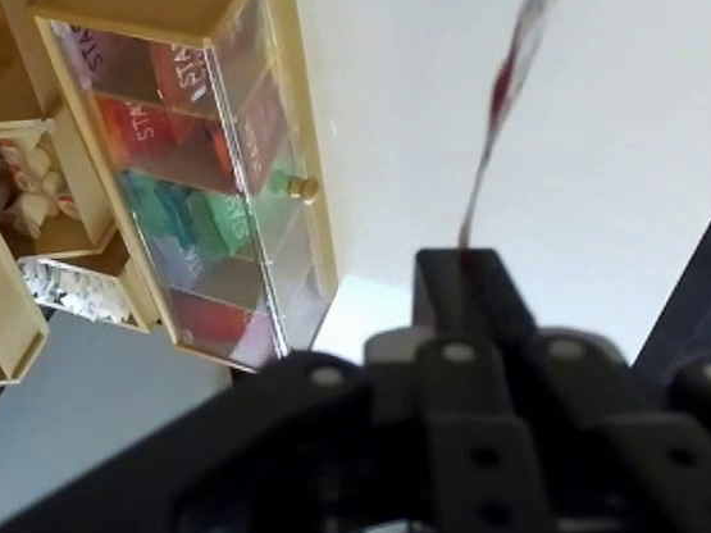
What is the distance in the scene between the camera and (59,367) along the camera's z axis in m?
2.554

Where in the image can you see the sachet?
(523,62)

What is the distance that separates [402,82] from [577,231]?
15.2 cm

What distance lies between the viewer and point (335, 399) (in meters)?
0.117

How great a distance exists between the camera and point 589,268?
64.0 cm

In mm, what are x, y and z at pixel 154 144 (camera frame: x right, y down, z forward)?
(-115, -70, 525)

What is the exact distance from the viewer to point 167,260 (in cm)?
61.9

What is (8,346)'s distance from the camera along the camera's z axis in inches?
26.16

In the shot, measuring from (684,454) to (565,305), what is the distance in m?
0.592

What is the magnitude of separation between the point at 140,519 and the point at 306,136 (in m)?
0.529

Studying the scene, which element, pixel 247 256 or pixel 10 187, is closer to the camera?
pixel 247 256

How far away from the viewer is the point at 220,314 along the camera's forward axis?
65.7cm

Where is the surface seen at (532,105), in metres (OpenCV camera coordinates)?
(0.100, -0.092, 0.538)

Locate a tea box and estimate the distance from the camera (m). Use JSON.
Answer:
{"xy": [213, 124], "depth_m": 0.494}

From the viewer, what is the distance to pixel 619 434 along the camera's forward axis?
0.345 ft

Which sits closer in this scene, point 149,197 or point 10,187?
point 149,197

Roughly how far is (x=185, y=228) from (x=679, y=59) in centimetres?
29.9

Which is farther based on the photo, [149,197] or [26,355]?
[26,355]

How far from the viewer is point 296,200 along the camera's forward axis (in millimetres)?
619
